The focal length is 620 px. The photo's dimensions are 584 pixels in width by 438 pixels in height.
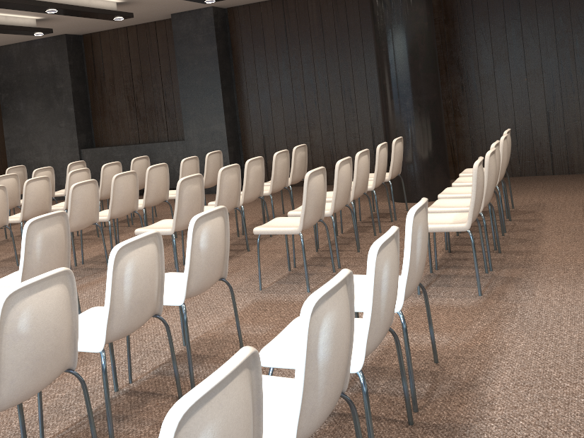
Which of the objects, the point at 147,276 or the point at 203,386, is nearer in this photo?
the point at 203,386

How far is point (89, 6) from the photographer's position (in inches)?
322

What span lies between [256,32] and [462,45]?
11.2 ft

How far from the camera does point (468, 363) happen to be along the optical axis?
132 inches

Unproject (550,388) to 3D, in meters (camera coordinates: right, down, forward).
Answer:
(1.18, 0.76, 3.01)

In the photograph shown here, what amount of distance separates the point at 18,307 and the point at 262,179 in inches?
176

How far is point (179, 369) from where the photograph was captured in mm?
3695

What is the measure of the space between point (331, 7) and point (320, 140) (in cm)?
215

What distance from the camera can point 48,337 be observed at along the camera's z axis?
2406 mm

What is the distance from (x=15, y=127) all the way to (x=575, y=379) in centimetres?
1175

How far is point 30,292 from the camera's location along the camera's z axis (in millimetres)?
2317

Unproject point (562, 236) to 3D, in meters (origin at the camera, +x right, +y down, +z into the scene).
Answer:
(2.37, 0.14, 5.54)

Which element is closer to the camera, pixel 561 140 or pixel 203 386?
pixel 203 386

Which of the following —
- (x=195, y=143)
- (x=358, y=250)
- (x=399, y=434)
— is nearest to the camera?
(x=399, y=434)

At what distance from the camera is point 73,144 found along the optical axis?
1172cm

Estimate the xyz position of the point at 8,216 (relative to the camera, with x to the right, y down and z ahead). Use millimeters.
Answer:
(-3003, -33, 6655)

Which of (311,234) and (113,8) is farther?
(113,8)

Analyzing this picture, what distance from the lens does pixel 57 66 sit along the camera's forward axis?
1151 centimetres

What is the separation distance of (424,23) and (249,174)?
10.1ft

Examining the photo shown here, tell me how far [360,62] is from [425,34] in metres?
2.12

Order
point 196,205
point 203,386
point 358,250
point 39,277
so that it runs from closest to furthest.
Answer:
point 203,386
point 39,277
point 196,205
point 358,250

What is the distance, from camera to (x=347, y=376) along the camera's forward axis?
7.20ft

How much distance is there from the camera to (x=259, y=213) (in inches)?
327
